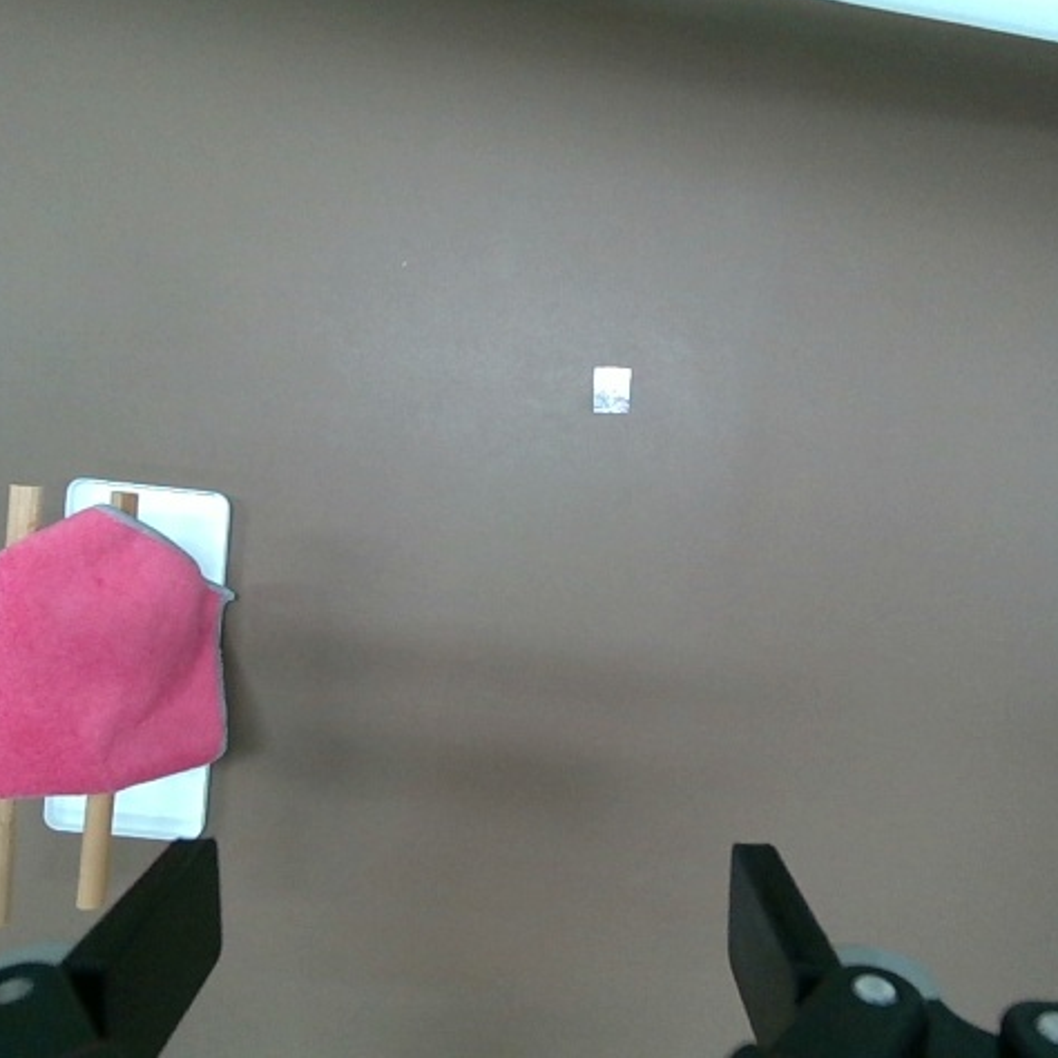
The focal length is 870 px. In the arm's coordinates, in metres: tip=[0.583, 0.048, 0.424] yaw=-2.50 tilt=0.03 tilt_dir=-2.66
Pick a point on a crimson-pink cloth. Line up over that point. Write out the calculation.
Crimson-pink cloth: at (88, 679)
Spot straight below the gripper: (501, 565)
Offset right in the picture ≈ -0.221 m
Offset up in the picture ≈ -0.041 m
Picture right, in the arm's axes = (cos(yaw), sin(yaw)) = (cos(-2.50), sin(-2.50)) = (-0.801, -0.598)
Picture up, in the arm's axes = (-sin(yaw), cos(yaw)) = (0.598, -0.801)
Move = offset right · picture right + offset up · picture up = -0.221 · (-0.801, -0.598) + (-0.041) · (0.598, -0.801) = (0.153, 0.165) m
Target = tip + move = (0.583, 0.048) + (0.153, 0.165) = (0.736, 0.213) m
Distance to move = √(0.153² + 0.165²) = 0.225 m
Lined up already (within 0.02 m)? 0.225 ≥ 0.02, so no
